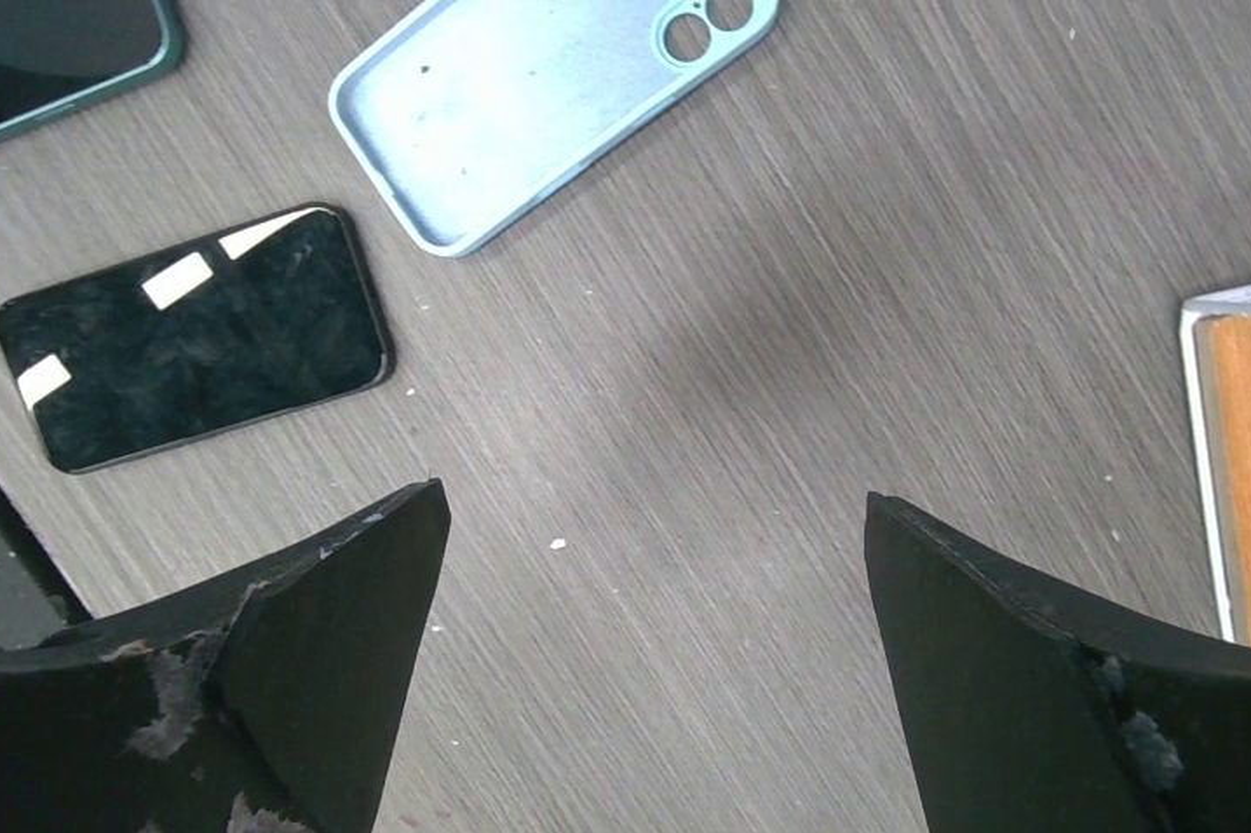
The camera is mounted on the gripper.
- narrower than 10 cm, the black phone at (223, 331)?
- yes
